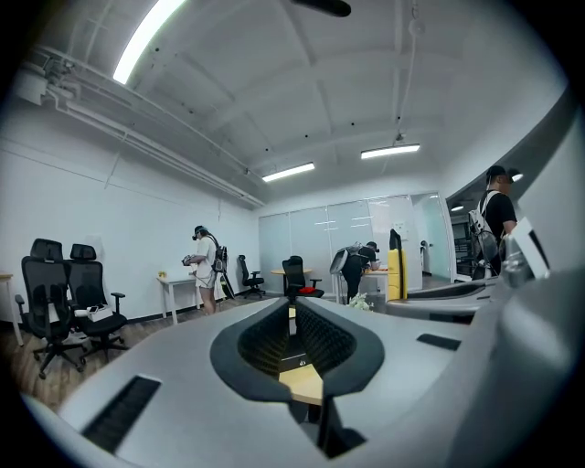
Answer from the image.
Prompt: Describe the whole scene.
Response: This is a wide, fisheye view of a white-walled office or workshop with a wooden floor and strip lights on the ceiling. Several people wearing caps or headgear and backpacks are standing or leaning at tables, with office chairs around the room. The dark jaws of a gripper are in the foreground.

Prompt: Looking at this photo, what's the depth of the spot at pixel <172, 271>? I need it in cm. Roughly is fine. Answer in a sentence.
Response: I'd say 198cm.

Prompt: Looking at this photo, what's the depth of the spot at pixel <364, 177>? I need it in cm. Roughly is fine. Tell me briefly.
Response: Somewhere near 330cm.

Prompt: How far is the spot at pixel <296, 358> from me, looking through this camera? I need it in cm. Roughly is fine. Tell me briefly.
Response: Somewhere near 35cm.

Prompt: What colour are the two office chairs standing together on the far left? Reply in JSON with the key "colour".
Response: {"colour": "black"}

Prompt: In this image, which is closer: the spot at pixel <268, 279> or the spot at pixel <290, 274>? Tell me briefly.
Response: The spot at pixel <290, 274>, I think.

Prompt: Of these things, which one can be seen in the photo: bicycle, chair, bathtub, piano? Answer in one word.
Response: Chair

